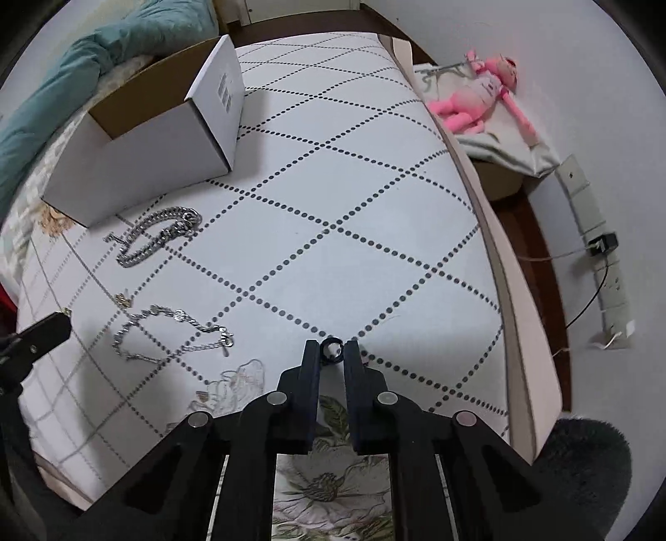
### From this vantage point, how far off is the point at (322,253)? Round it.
Roughly 14 cm.

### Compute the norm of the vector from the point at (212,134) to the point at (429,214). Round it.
Roughly 14 cm.

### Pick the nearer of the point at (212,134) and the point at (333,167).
The point at (212,134).

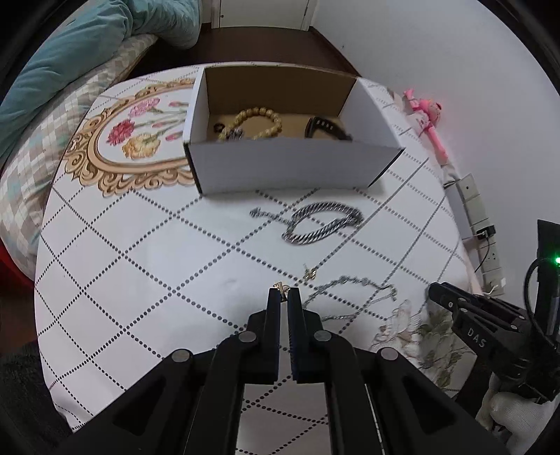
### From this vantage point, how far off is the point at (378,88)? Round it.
Roughly 31 cm.

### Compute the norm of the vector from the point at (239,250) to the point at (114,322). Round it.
Roughly 13 cm.

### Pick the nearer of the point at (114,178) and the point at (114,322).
The point at (114,322).

